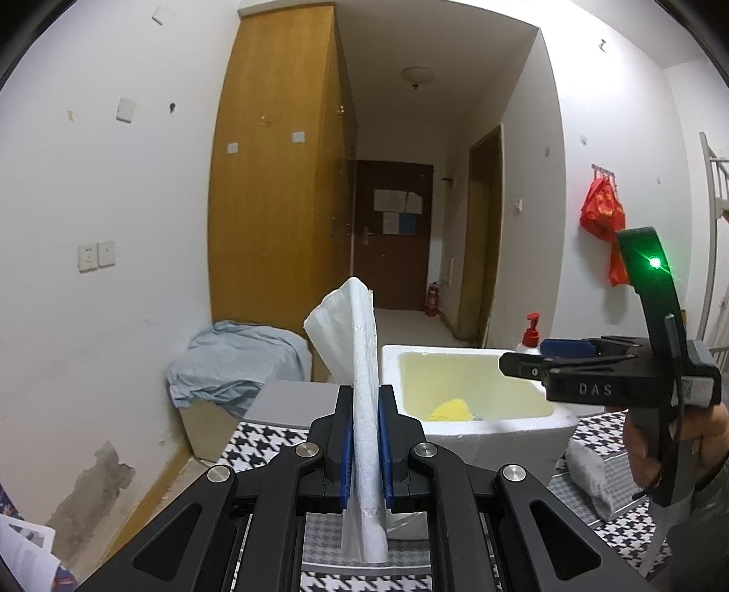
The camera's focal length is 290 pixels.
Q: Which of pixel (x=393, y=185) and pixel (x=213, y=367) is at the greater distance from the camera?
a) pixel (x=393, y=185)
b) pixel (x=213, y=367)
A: a
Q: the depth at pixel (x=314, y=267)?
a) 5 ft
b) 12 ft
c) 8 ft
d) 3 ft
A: a
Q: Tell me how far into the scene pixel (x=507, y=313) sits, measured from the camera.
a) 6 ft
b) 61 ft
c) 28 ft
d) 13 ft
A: a
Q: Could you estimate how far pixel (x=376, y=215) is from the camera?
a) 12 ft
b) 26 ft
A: a
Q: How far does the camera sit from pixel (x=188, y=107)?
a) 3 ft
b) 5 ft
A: a
